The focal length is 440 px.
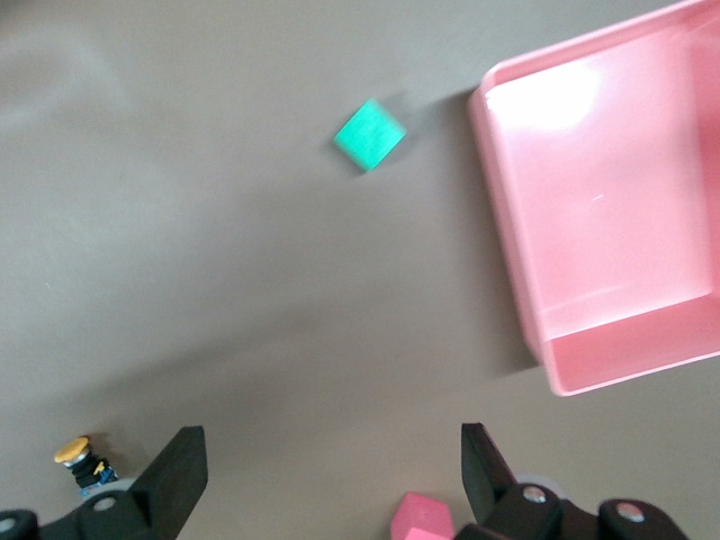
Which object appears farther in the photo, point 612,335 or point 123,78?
point 612,335

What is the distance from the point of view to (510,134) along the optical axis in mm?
460

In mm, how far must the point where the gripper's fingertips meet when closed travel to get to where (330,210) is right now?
346

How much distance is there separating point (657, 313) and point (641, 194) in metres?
0.142

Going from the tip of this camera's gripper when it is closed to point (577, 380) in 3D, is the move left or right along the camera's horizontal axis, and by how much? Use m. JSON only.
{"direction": "right", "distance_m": 0.231}

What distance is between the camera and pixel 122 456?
0.571m

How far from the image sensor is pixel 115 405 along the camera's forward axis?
55.1 centimetres

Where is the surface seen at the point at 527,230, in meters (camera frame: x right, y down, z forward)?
(0.185, -0.047, 0.489)

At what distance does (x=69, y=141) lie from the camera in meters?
0.465

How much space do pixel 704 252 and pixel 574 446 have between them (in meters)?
0.285

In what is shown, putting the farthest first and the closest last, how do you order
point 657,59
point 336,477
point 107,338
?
point 336,477 → point 107,338 → point 657,59

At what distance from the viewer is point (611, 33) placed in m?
0.355

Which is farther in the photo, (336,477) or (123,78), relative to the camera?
(336,477)

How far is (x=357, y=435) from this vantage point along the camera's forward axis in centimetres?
56.2

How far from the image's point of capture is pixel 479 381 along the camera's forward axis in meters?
0.541

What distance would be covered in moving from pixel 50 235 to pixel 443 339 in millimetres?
472

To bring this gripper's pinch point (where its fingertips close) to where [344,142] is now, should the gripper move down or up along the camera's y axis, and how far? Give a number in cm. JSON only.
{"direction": "up", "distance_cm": 18.4}

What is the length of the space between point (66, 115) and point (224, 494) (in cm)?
50.3

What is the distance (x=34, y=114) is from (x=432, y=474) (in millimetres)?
633

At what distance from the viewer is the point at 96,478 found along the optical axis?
1.804 ft

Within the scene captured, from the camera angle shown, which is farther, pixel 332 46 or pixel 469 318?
pixel 469 318

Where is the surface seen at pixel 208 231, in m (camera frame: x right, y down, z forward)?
(-0.174, -0.046, 0.491)

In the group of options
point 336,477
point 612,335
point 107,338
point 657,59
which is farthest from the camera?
point 336,477

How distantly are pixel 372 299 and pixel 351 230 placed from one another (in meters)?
0.086

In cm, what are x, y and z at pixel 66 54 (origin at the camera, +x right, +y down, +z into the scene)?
(-30.3, -22.3, 44.2)

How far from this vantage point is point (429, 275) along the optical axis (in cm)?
50.4

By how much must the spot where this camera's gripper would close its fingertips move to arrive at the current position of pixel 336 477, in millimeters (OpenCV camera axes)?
(-24, 216, 416)
